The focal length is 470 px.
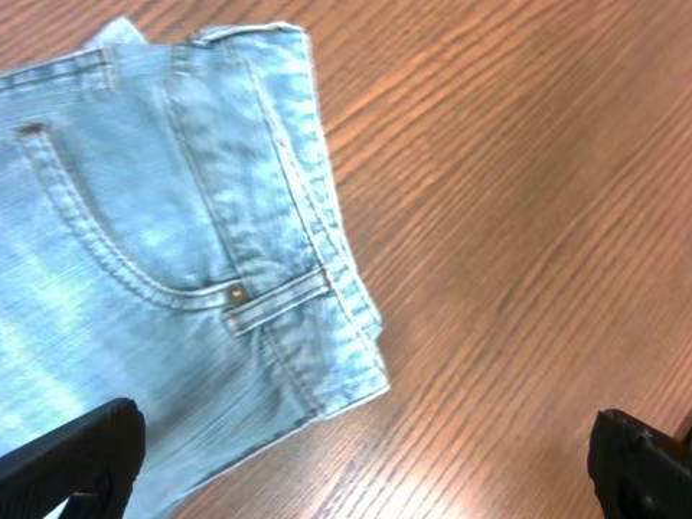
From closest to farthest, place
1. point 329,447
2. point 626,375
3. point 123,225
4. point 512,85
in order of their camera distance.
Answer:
point 123,225
point 329,447
point 512,85
point 626,375

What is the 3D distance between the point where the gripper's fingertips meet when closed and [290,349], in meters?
0.132

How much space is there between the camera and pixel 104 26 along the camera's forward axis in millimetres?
261

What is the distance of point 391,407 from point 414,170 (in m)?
0.155

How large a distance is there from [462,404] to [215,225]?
204mm

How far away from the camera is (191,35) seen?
27.2cm

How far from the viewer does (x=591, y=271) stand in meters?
0.344

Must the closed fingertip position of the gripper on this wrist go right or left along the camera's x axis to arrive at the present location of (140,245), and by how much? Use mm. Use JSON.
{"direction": "left", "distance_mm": 94}

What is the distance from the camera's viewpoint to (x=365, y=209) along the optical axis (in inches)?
11.74

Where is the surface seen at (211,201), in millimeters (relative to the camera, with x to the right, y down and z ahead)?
(-60, -26, 213)

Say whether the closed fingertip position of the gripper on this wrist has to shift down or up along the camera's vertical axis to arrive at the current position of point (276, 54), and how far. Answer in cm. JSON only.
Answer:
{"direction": "up", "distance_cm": 13.2}

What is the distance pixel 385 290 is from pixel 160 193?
0.148 meters

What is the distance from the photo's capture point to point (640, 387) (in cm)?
35.5

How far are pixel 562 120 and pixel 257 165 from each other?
0.245 m

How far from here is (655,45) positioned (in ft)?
1.199

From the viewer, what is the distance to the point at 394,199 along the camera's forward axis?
11.96 inches

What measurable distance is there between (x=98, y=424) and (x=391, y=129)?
259 mm

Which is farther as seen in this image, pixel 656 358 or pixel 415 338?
pixel 656 358

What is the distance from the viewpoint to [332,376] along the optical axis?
0.746ft

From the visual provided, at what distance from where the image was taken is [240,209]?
215mm

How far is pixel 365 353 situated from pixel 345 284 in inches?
1.39

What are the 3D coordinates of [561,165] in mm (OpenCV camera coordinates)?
(160, -70, 339)

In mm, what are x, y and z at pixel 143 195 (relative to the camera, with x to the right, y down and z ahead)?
(-88, -28, 208)

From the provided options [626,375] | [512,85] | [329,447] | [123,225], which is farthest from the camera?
[626,375]

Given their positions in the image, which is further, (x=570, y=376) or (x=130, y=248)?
(x=570, y=376)

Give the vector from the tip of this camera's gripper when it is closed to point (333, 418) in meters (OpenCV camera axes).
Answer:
(-0.011, 0.064, 0.195)

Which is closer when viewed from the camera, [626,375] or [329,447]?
[329,447]
